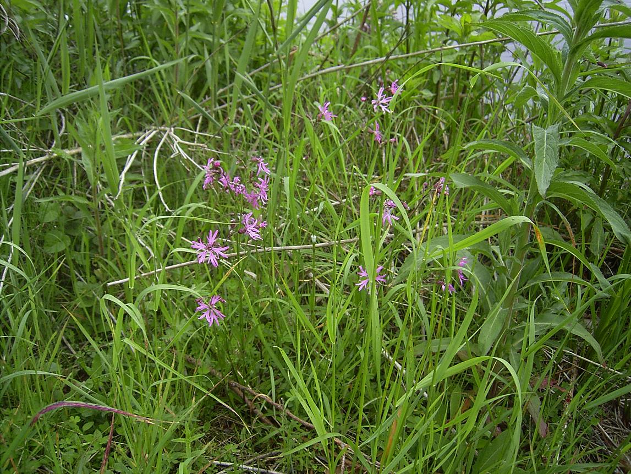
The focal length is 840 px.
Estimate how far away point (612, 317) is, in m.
1.096
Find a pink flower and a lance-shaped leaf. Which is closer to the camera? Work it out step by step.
Pink flower: at (209, 249), depth ≈ 107.1 cm
Lance-shaped leaf: at (545, 155), depth ≈ 92.7 cm
Depths: 92.7 < 107.1
Answer: lance-shaped leaf
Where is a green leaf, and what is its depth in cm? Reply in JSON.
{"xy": [105, 87], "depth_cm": 116.9}
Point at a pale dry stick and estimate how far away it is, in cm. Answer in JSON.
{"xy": [235, 254], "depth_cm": 111.4}
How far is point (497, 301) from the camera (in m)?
1.058
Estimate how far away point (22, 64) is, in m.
1.446
